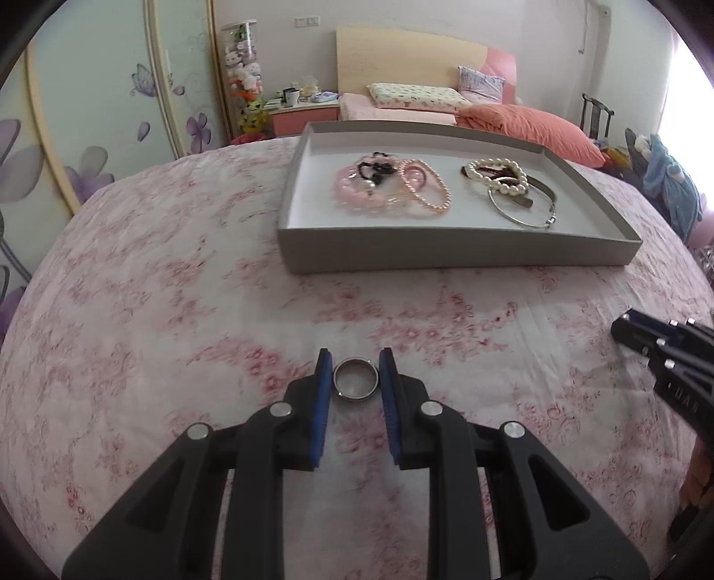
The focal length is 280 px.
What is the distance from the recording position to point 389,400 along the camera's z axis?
8.7 cm

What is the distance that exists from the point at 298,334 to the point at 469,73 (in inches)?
89.86

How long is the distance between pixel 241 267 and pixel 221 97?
2158mm

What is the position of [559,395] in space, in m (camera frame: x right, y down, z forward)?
(0.111, 0.057, 0.111)

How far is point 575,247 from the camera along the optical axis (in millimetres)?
152

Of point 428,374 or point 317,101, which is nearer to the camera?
point 428,374

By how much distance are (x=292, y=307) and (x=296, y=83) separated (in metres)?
2.14

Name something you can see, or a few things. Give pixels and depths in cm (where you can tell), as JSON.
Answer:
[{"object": "silver bangle", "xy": [522, 209]}, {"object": "grey tray", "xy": [446, 248], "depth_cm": 15.1}, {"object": "silver ring", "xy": [355, 379]}, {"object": "pearl bracelet", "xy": [496, 176]}, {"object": "orange pillow", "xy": [527, 130], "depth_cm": 85.0}]

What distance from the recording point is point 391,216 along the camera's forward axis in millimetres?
200

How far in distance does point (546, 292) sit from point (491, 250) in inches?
2.16

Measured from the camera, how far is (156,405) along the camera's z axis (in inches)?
4.24

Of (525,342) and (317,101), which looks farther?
(317,101)

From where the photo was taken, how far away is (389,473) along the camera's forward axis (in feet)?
0.31

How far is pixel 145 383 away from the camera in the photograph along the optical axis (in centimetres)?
11.5

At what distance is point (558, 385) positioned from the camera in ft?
0.38

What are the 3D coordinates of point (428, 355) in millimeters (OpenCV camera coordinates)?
(36, 32, 131)

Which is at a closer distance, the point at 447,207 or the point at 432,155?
the point at 447,207

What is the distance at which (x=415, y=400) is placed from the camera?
0.08 metres
